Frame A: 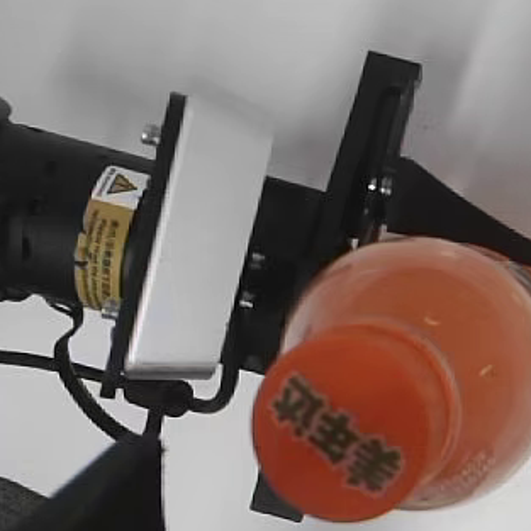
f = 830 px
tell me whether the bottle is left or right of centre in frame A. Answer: right
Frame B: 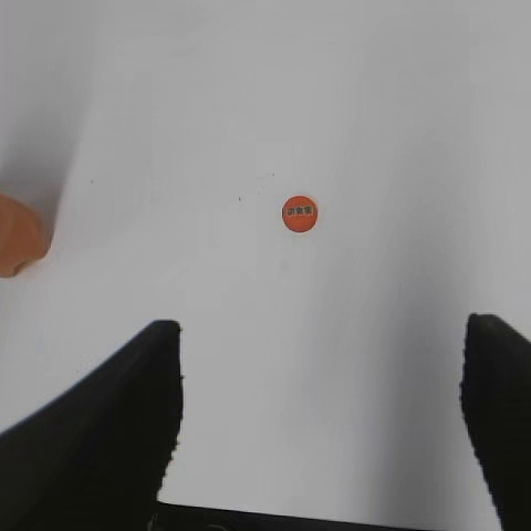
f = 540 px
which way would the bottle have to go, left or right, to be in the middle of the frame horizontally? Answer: right
